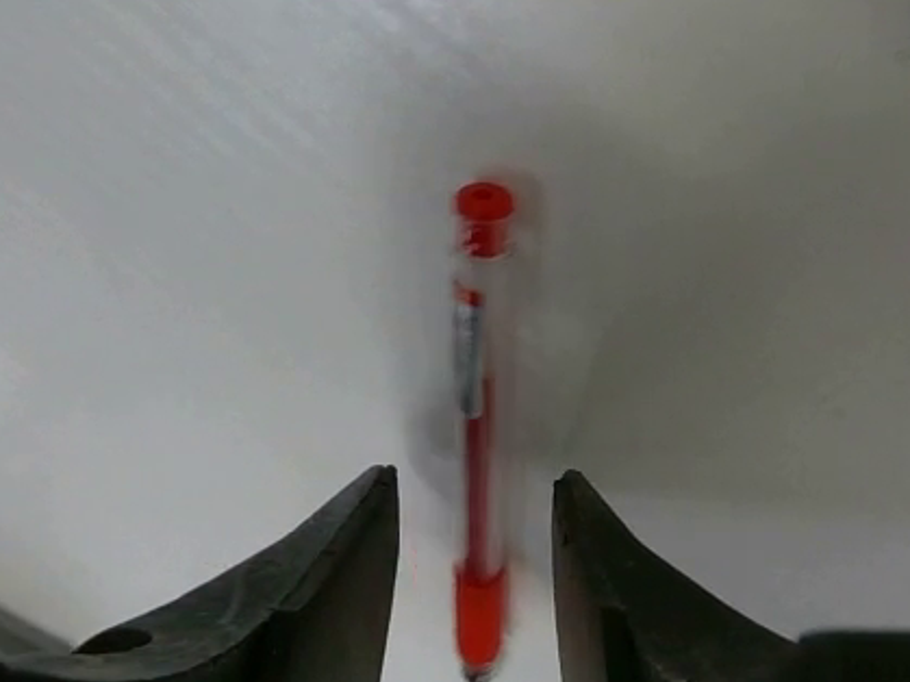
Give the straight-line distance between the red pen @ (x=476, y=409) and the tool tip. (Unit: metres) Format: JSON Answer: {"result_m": 0.014}
